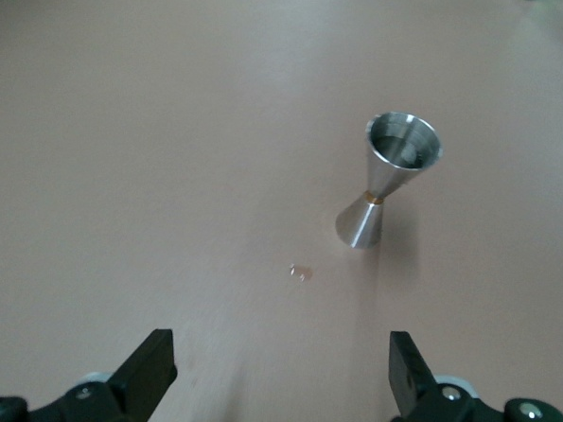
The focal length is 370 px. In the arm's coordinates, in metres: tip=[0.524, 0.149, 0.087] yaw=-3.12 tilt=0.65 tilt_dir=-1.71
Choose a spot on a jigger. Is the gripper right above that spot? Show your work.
Jigger: pixel (404, 145)
Spot straight below the gripper: (274, 368)
Gap right in the image ≈ 0.083 m
Gap up in the image ≈ 0.129 m
Image right, in the arm's axes = (cos(yaw), sin(yaw)) = (cos(-3.12), sin(-3.12)) = (-1.000, -0.022)
Image up, in the arm's axes = (-sin(yaw), cos(yaw)) = (0.022, -1.000)
Move = gap right × image right + gap up × image up = 0.083 × (-1.000, -0.022) + 0.129 × (0.022, -1.000) = (-0.080, -0.131) m
Goal = tip + move = (0.524, 0.149) + (-0.080, -0.131) = (0.444, 0.018) m
Length of the move = √((-0.080)² + (-0.131)²) = 0.153 m
Lined up (within 0.02 m)? 0.153 ≥ 0.02, so no
